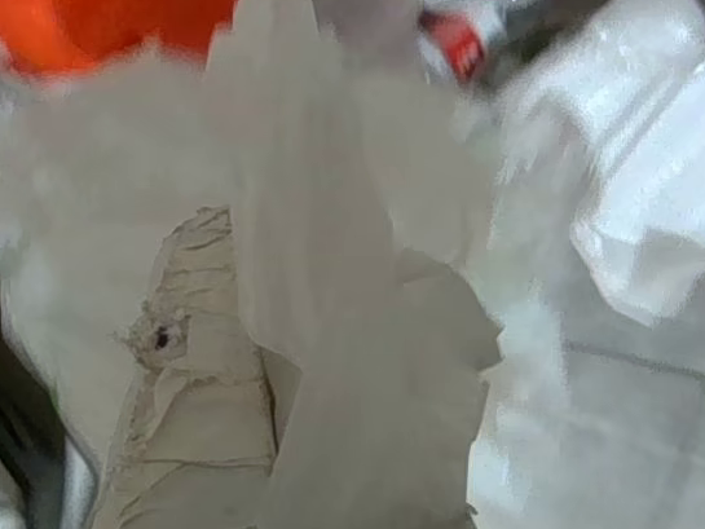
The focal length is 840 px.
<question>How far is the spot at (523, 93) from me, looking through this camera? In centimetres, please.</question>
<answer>That's 72.2 cm.</answer>
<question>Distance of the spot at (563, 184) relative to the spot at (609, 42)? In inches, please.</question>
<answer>My estimate is 4.5 in.</answer>
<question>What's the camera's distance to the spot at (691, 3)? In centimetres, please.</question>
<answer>Looks like 69.2 cm.</answer>
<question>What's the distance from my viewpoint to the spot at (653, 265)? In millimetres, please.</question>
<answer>That's 734 mm.</answer>
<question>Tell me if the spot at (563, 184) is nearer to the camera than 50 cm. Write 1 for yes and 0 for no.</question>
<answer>0</answer>
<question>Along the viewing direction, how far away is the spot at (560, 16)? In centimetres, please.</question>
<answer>76.5 cm from the camera.</answer>
